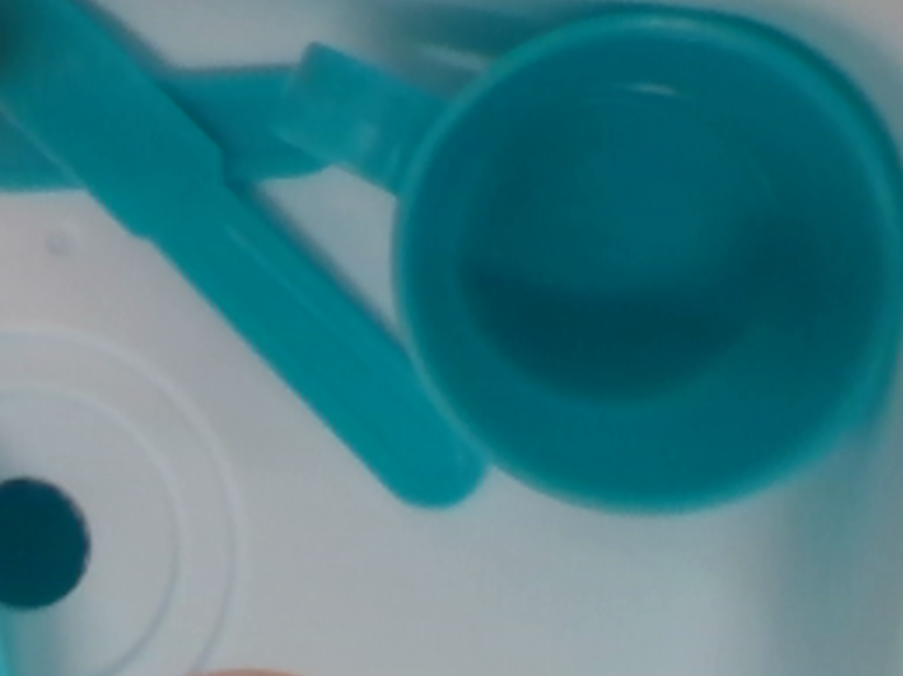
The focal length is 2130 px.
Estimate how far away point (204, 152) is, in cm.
28.4
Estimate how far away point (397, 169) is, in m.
0.255
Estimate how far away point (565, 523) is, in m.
0.288
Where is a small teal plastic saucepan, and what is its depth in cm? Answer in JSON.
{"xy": [656, 218], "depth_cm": 28.4}
